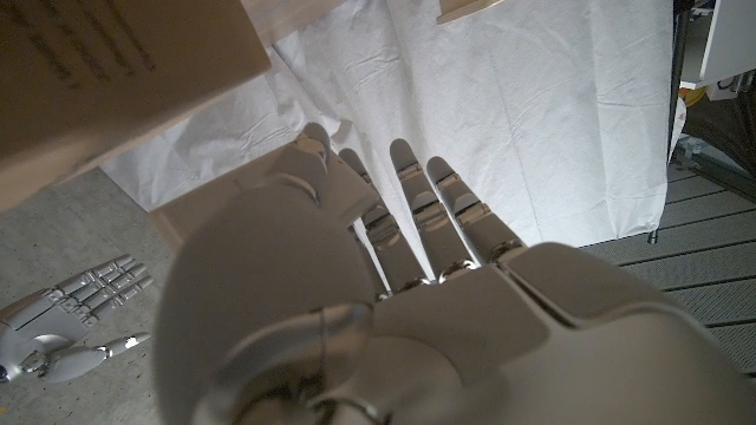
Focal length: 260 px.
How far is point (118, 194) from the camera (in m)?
0.852
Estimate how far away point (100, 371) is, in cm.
75.4
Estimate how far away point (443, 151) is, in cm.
74.3
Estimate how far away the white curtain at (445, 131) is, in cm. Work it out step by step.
True span ~ 137.7 cm
Opposite edges: (169, 131), (665, 131)
Span in the image = 665 - 169 = 496 px
Depth = focal length * true span / span in the image = 260 * 137.7 / 496 = 72.2 cm
